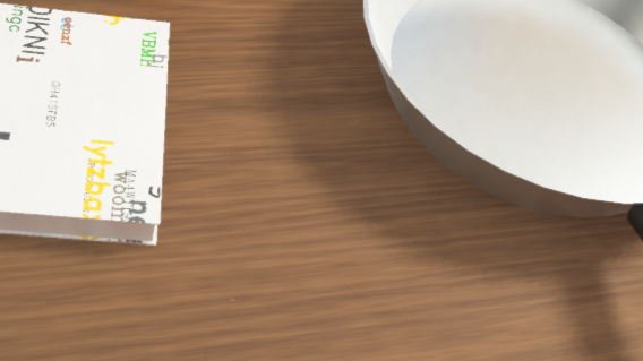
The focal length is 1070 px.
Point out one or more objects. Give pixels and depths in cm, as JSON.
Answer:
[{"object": "pan", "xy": [579, 91], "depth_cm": 65.1}]

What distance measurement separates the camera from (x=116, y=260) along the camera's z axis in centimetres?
51.0

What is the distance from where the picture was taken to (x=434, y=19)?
66.4 cm

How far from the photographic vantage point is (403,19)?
2.158 feet

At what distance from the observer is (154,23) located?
1.935 ft

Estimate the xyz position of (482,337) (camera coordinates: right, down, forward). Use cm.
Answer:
(7.9, 7.7, 52.9)

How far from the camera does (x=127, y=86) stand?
556 mm

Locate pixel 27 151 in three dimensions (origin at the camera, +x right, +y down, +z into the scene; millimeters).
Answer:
(-142, -14, 517)

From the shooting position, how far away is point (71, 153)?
52.2 cm

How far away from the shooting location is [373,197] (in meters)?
0.569

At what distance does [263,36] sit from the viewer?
62.8cm
